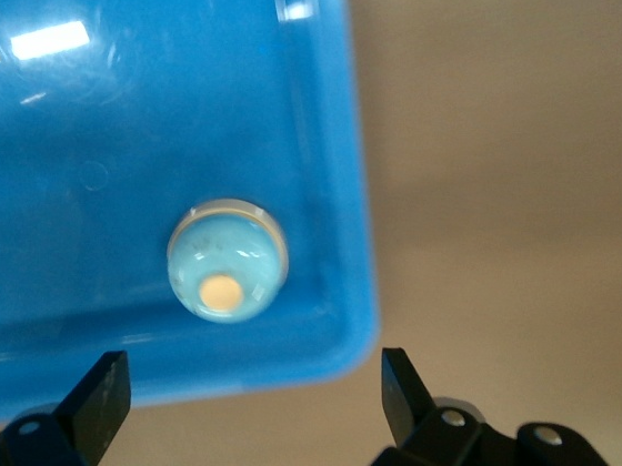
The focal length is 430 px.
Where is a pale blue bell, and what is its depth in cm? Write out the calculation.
Position in the image: (227, 262)
Opposite edges: (227, 199), (227, 323)
Apparent size = 323 - 199 = 124 px
True size ~ 6.6 cm
Distance from the camera = focal length * true size / apparent size = 430 * 6.6 / 124 = 22.9 cm
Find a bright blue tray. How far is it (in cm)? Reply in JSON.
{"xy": [60, 133], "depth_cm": 22.5}
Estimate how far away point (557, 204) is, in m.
0.243
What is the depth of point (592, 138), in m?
0.230
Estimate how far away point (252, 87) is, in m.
0.216
